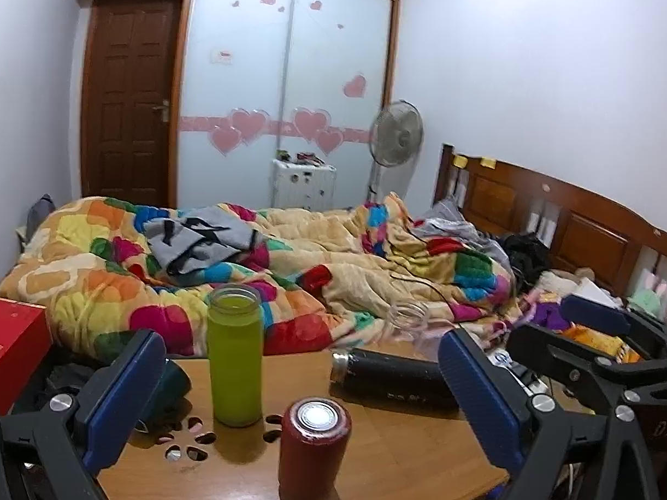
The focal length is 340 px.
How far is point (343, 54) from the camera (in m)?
2.181
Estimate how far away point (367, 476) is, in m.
0.310
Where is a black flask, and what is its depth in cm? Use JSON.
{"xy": [393, 379], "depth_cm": 42.1}
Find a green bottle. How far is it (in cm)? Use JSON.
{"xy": [235, 355], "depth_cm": 33.4}
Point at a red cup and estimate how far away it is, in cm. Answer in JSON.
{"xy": [314, 450], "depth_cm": 23.3}
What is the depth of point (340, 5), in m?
2.034
